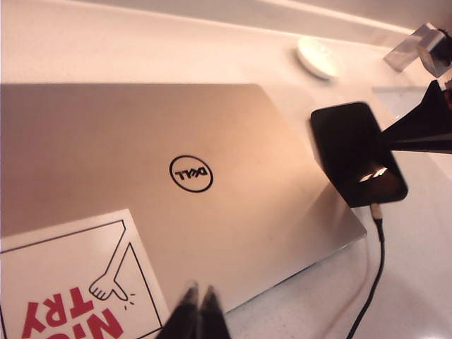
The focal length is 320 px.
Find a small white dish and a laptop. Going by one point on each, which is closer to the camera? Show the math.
Small white dish: at (316, 56), depth ≈ 59.6 cm
Laptop: at (234, 207), depth ≈ 27.9 cm
Compare the depths: 27.9 < 59.6
Answer: laptop
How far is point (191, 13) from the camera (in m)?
0.48
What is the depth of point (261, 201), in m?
0.30
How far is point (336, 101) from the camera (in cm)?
54.0
